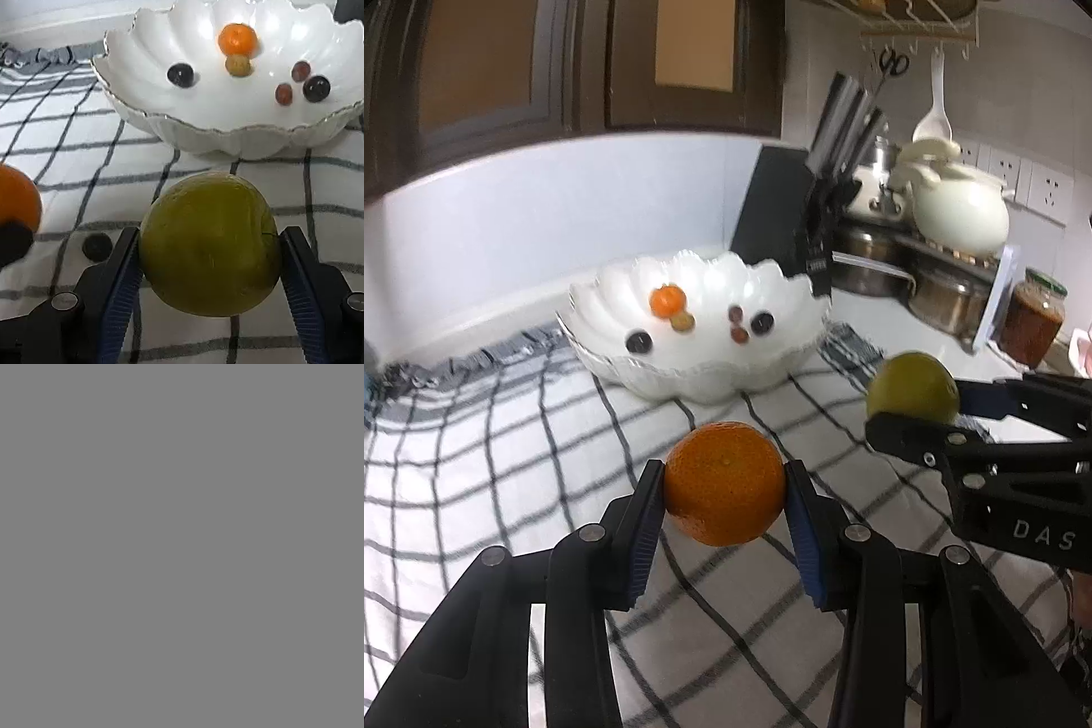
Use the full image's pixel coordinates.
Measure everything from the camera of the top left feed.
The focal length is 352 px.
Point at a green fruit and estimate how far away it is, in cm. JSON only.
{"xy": [211, 242], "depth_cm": 9.6}
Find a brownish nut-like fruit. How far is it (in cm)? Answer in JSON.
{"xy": [239, 65], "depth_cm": 37.8}
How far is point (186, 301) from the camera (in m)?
0.10
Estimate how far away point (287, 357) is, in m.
0.17
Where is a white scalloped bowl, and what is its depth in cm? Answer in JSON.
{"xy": [320, 21], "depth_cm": 39.1}
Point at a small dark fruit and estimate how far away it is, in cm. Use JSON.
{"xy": [97, 247], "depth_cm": 23.0}
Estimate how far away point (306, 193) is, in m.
0.27
